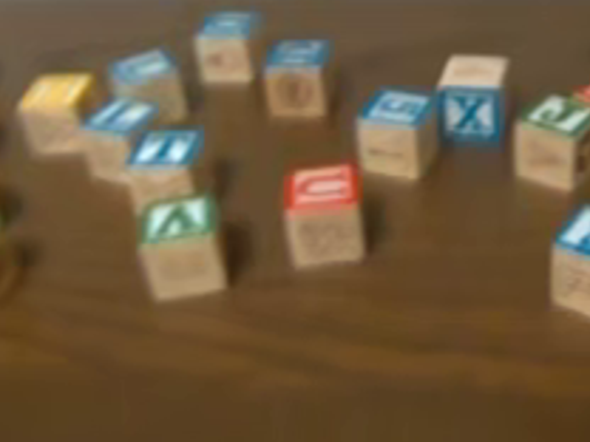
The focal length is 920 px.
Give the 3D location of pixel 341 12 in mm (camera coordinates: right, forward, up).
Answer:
(32, 590, 134)

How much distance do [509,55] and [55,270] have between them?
10.65 inches

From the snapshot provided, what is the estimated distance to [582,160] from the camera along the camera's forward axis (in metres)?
0.40

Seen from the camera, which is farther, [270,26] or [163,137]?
[270,26]

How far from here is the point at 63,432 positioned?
34.4 cm

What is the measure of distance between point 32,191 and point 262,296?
154mm

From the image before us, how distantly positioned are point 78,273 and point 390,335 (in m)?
0.14

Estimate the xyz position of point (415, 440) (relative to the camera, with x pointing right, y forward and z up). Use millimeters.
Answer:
(42, 313, -74)

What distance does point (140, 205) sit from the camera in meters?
0.43

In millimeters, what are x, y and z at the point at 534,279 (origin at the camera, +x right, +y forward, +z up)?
(97, 364, -24)

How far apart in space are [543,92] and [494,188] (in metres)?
0.09

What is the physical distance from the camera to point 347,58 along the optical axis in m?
0.54

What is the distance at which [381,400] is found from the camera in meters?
0.33

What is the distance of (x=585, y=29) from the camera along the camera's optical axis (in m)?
0.53

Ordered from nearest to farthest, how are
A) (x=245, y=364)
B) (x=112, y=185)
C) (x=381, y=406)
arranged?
(x=381, y=406)
(x=245, y=364)
(x=112, y=185)

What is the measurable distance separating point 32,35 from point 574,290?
0.42 m

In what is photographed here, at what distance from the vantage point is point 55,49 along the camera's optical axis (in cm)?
60.5

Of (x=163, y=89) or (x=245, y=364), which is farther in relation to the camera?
(x=163, y=89)

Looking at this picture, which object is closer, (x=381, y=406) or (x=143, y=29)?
(x=381, y=406)

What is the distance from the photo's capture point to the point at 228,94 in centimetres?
52.3

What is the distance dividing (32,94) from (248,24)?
12.1 centimetres

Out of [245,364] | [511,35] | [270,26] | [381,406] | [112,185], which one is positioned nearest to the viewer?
[381,406]

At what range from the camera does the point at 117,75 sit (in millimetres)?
492
